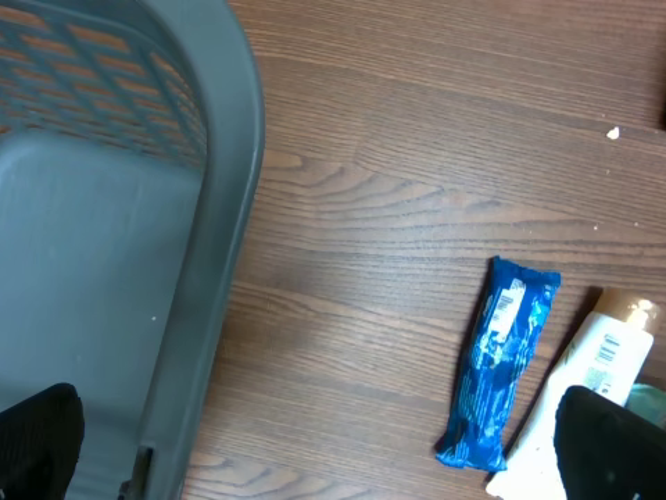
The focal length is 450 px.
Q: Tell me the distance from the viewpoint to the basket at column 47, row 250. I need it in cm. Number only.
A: 40.0
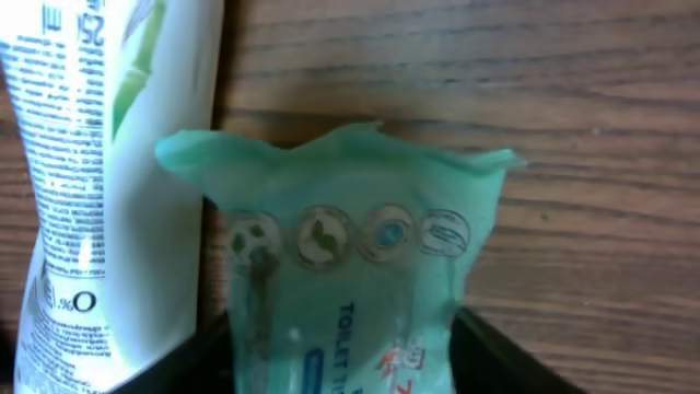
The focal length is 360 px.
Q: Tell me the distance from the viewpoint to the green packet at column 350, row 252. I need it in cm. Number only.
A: 8.2
